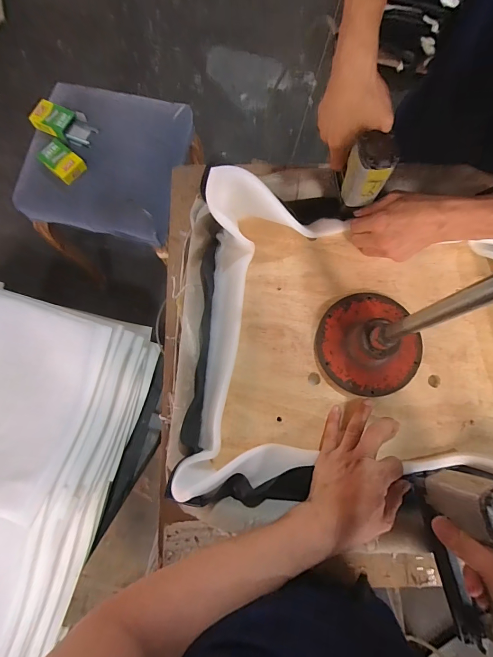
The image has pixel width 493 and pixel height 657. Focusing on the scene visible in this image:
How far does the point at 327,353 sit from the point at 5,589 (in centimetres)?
112.2

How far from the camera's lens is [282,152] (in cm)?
192.1

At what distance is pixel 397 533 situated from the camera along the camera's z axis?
428mm

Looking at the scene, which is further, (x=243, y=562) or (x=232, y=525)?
(x=232, y=525)

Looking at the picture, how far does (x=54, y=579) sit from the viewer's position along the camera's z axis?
1037 mm

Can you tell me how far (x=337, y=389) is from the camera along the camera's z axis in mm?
482

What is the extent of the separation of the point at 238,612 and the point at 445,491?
236 millimetres

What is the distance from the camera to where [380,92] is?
1.297 feet

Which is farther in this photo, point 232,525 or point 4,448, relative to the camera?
point 4,448

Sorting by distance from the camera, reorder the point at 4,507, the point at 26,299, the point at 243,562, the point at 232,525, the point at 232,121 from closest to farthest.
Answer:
the point at 243,562
the point at 232,525
the point at 4,507
the point at 26,299
the point at 232,121

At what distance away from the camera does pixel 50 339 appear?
1104 millimetres

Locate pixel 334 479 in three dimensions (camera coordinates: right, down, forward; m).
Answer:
(0.107, 0.183, 0.417)

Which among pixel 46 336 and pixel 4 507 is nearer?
pixel 4 507

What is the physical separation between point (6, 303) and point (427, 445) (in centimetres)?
120.2

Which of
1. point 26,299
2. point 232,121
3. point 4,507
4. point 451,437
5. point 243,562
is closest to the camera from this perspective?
point 243,562

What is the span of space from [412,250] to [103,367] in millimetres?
948

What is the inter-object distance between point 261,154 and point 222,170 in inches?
68.45

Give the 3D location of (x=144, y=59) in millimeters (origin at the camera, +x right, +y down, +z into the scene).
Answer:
(-555, -1465, 1869)

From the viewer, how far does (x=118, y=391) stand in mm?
1167

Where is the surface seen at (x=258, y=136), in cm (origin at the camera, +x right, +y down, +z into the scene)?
(6.8, -108.3, 193.7)

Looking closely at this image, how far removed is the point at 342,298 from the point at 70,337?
910 millimetres

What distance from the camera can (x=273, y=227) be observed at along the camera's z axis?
533mm

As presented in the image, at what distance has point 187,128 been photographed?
3.378 ft
